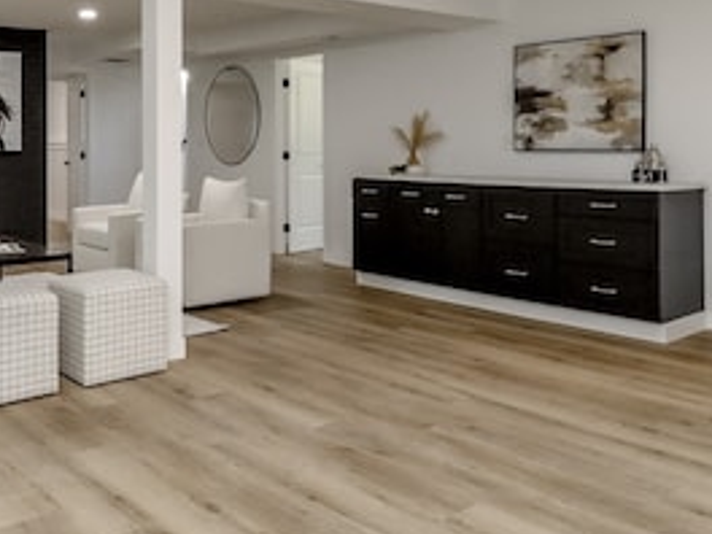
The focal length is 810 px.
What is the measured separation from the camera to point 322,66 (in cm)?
827

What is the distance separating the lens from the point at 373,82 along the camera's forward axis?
7200 mm

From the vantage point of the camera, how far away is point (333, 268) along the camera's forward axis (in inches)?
300

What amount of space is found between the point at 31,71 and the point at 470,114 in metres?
4.52

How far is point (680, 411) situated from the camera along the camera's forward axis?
12.3 ft

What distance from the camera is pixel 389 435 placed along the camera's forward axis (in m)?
3.32

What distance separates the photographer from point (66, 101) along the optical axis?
35.6 feet

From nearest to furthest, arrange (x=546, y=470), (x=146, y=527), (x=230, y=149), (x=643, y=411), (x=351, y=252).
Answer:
(x=146, y=527) → (x=546, y=470) → (x=643, y=411) → (x=351, y=252) → (x=230, y=149)

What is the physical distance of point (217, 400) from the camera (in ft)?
12.1

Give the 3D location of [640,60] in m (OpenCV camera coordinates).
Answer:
(1.86, -1.38, 5.41)

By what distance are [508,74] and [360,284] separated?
2058mm

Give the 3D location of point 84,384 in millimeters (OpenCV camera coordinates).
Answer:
(-1305, 552, 3837)

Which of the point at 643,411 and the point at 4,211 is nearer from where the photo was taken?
the point at 643,411

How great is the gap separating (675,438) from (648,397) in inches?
20.8

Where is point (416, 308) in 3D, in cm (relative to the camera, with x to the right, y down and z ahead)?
(41, 27, 583)

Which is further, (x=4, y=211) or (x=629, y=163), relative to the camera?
(x=4, y=211)

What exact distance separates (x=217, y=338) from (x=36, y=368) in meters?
1.35

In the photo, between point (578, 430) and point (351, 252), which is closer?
point (578, 430)

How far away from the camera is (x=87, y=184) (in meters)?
10.3

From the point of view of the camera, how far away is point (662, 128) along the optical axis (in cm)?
542

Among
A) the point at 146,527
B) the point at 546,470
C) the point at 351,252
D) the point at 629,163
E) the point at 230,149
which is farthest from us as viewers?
the point at 230,149

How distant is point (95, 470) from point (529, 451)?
1597 millimetres

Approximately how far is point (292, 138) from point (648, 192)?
4.44 meters
